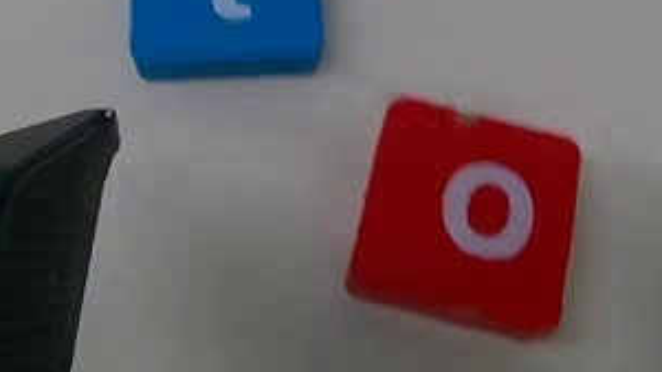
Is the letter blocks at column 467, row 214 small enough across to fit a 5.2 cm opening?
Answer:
yes
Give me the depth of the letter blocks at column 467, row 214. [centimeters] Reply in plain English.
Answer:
Roughly 12.9 cm.
